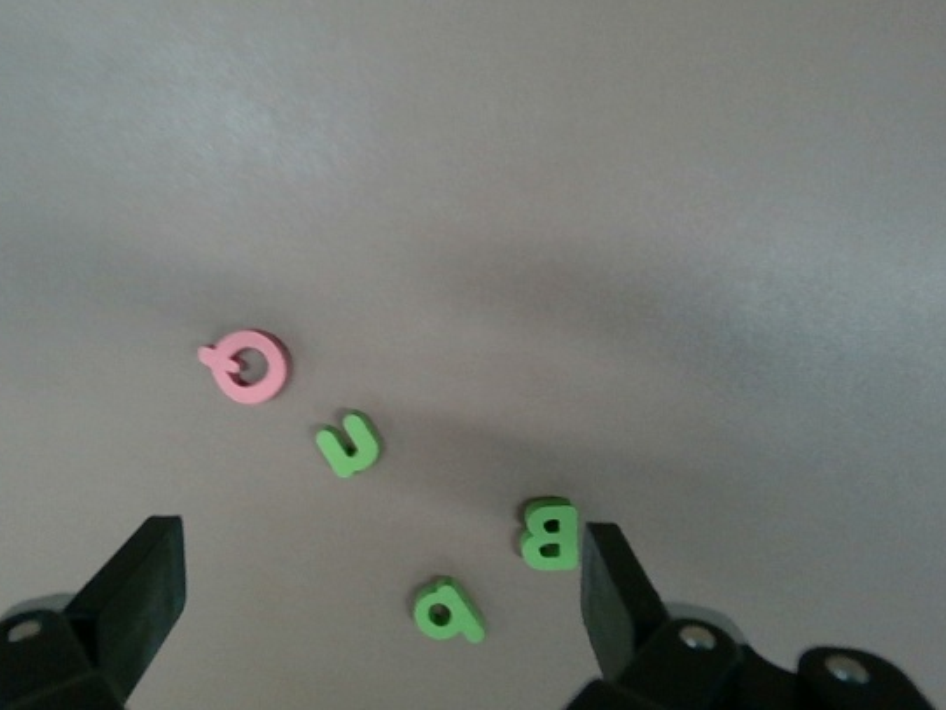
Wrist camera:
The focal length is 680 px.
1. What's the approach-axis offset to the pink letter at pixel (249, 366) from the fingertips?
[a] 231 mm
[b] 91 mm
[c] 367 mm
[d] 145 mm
[d]
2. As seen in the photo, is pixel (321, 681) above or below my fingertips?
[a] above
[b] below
[b]
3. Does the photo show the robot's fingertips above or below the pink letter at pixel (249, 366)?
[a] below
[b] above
[a]
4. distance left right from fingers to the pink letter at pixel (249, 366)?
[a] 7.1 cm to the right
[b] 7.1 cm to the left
[b]
